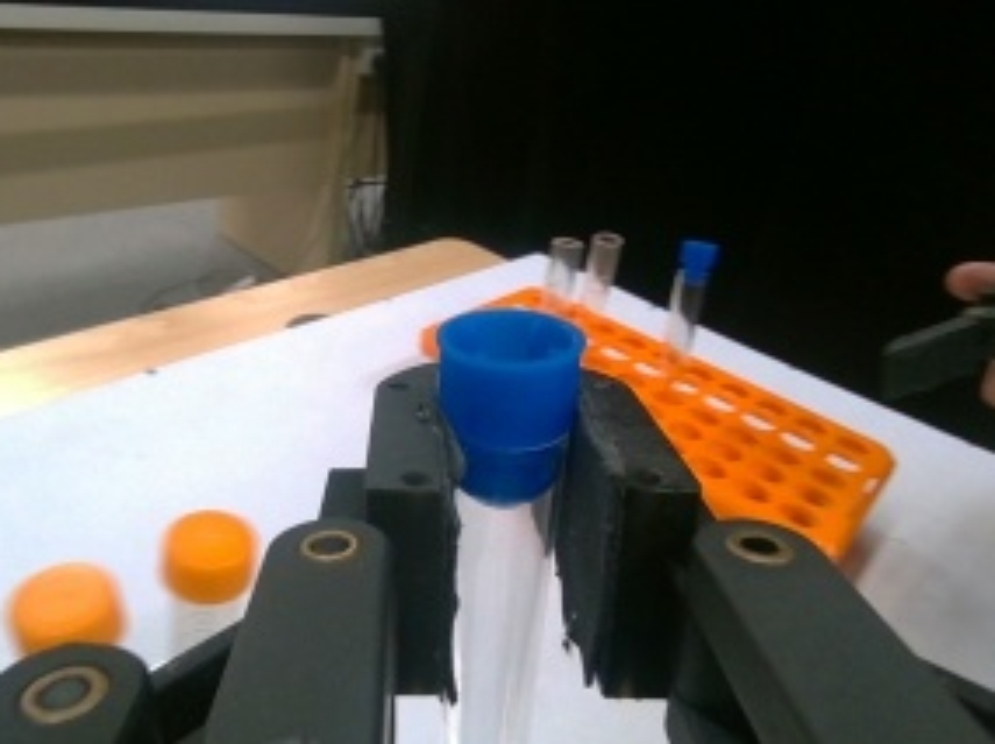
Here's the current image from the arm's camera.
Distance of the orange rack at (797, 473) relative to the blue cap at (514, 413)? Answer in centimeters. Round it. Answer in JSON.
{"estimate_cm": 33}
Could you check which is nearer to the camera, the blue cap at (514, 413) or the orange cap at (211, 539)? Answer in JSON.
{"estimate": "blue cap"}
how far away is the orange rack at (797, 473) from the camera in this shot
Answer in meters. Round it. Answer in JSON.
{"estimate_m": 0.37}
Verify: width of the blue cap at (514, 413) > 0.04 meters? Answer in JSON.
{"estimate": false}
